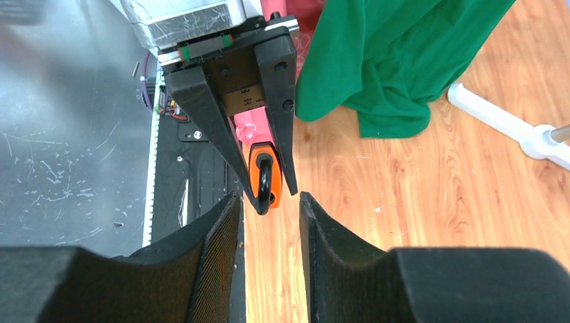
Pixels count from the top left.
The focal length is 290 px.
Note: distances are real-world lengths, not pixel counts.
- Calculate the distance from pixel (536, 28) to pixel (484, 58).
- Approximately 14.8 centimeters
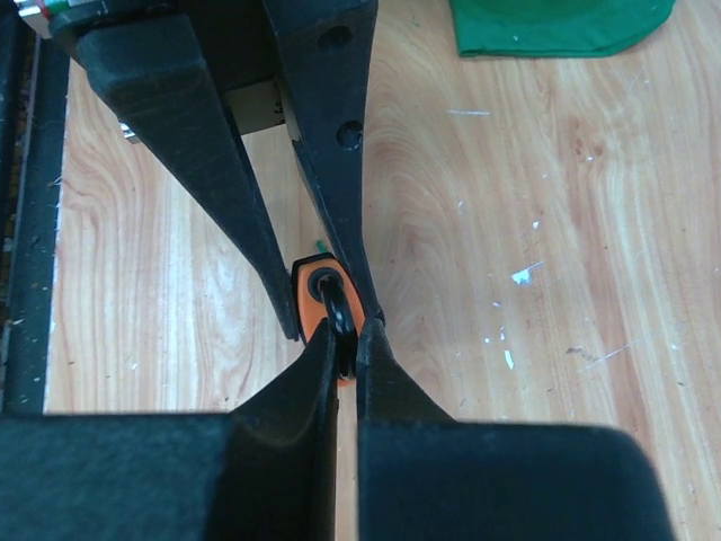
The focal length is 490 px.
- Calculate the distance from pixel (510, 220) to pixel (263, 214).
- Approximately 14.8 centimeters
